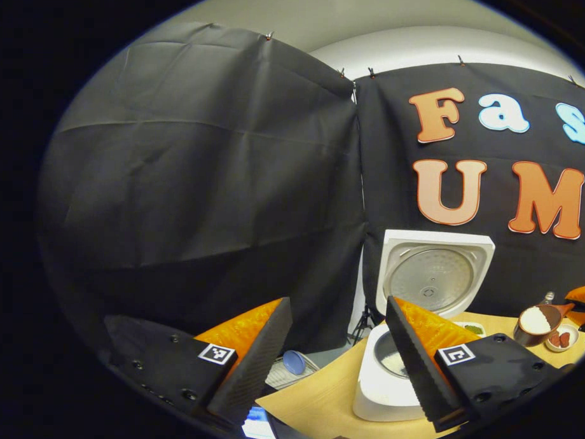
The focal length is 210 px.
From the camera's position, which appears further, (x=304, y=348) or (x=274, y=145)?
(x=304, y=348)

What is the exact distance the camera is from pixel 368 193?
106.8 centimetres

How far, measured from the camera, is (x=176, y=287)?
0.46 metres

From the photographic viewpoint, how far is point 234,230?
0.58 metres

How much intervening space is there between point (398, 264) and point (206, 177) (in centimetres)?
52.3

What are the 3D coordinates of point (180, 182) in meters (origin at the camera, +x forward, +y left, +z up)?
(0.454, 0.291, 0.101)

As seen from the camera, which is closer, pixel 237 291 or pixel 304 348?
pixel 237 291

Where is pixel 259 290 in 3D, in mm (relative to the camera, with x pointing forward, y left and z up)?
(674, 125, -279)

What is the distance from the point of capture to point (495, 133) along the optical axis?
424 mm

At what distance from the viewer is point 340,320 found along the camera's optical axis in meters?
1.18

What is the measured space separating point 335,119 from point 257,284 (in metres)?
0.94

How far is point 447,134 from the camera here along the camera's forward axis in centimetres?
62.1

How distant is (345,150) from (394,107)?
0.41 meters

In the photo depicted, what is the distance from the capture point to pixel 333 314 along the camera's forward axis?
1.09 m

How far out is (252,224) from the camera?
0.62 m

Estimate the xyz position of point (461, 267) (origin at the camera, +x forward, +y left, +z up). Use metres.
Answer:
(0.292, -0.331, -0.114)

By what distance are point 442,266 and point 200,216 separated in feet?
1.92

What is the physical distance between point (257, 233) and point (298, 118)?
54.4 cm

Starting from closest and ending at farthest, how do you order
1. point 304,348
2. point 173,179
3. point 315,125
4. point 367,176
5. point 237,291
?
point 173,179, point 237,291, point 315,125, point 367,176, point 304,348

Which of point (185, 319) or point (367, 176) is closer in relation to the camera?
point (185, 319)

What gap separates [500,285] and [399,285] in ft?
1.97

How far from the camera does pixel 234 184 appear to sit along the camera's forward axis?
56.8cm

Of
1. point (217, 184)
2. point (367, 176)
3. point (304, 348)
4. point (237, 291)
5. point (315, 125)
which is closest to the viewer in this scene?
point (217, 184)
